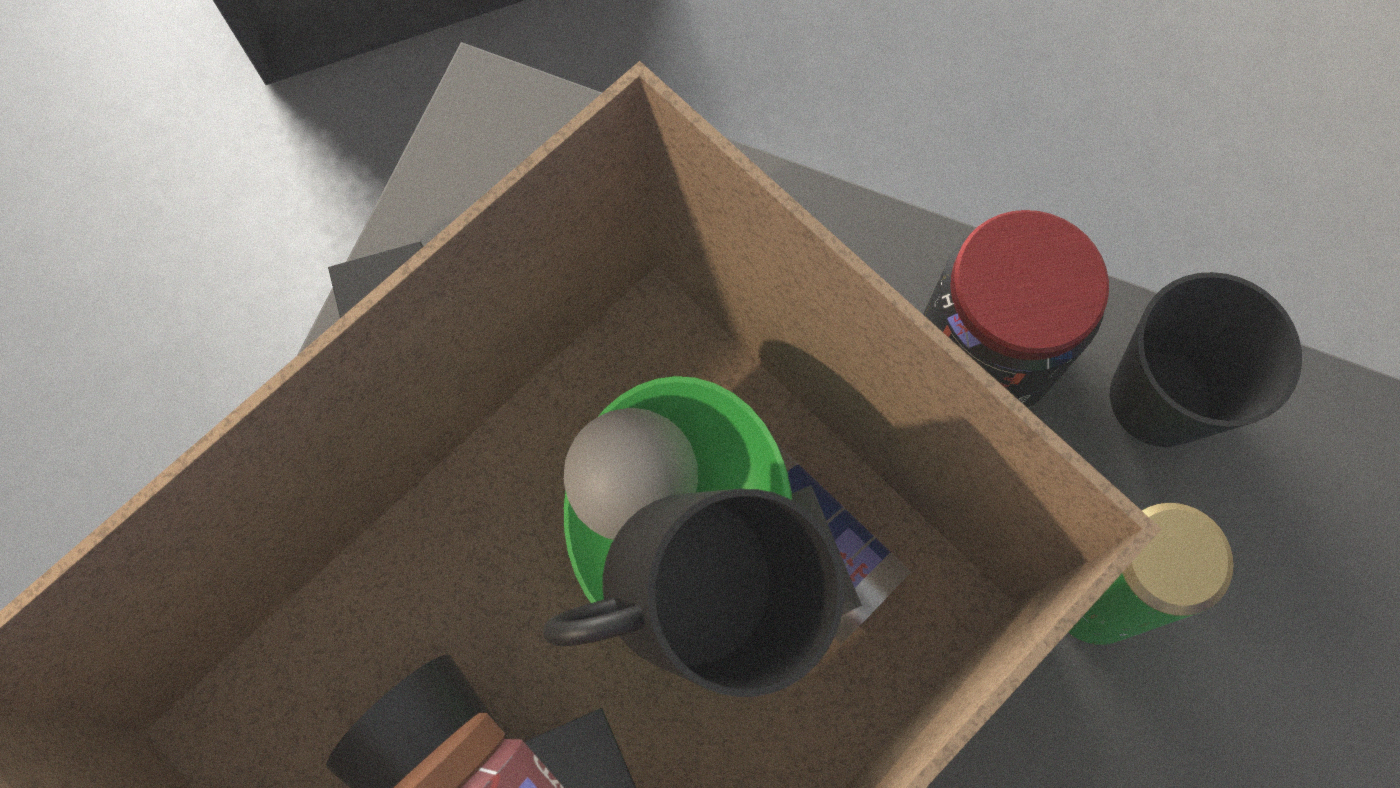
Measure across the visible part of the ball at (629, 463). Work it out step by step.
Real size: about 6.6 cm
Edge pixels: (568, 499), (683, 433)
Apparent size = sqrt((683 - 568)^2 + (499 - 433)^2) = 133 px
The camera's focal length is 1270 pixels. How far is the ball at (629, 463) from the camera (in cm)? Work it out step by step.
Distance = focal length * real size / apparent size = 1270 * 6.6 / 133 = 63.0 cm
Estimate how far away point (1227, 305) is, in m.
0.70
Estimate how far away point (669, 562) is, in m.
0.59
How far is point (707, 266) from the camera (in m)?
0.70
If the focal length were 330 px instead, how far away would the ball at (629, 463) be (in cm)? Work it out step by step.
Distance = focal length * real size / apparent size = 330 * 6.6 / 133 = 16.4 cm
